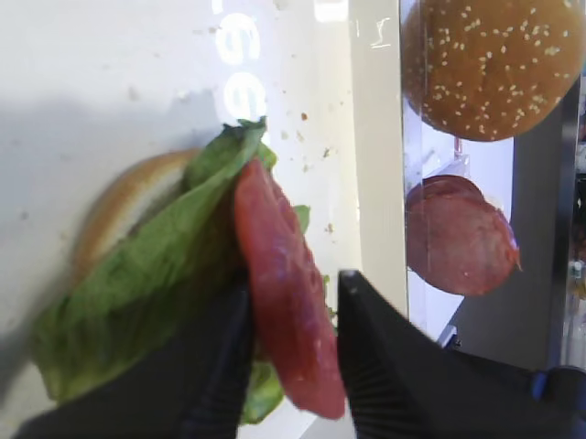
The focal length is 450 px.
Depth estimate for the bright-red tomato slice located at x=291, y=319, please. Reply in plain English.

I'd say 10.9 centimetres.

Determine the left-right offset of the bright-red tomato slice located at x=291, y=319 from the fingertips. Reply in plain English.

About 0.2 centimetres to the left, I think.

